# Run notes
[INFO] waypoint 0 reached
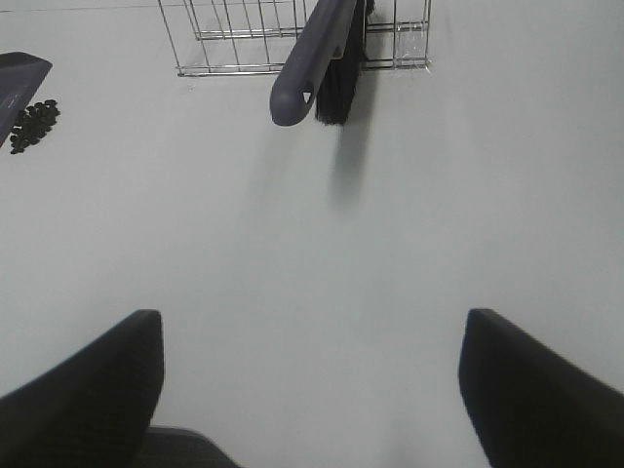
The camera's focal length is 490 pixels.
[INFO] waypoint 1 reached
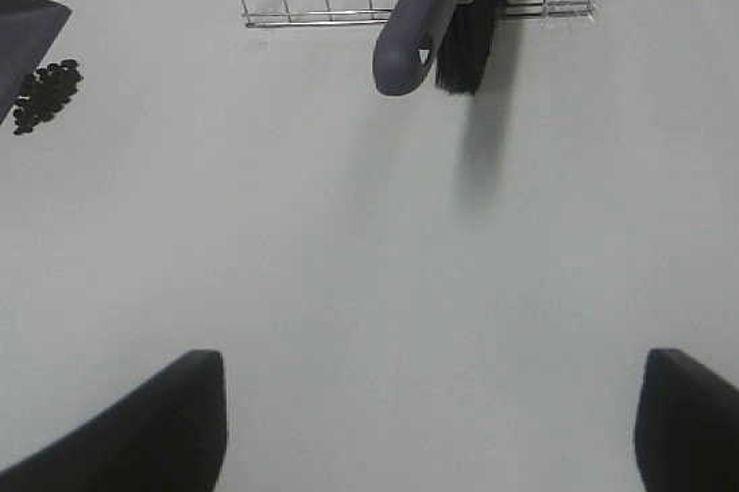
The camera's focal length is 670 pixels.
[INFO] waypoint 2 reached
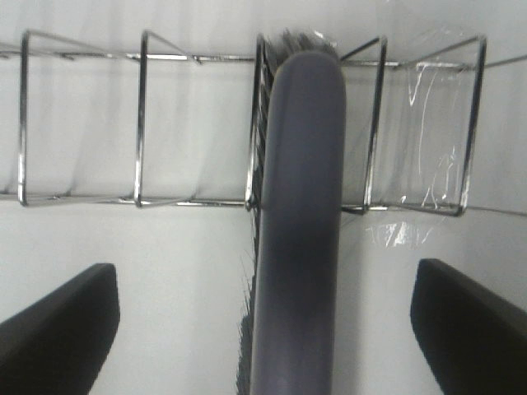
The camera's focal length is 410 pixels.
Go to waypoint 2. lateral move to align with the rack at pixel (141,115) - Left 0.070 metres.
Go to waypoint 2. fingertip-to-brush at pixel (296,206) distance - 0.032 metres.
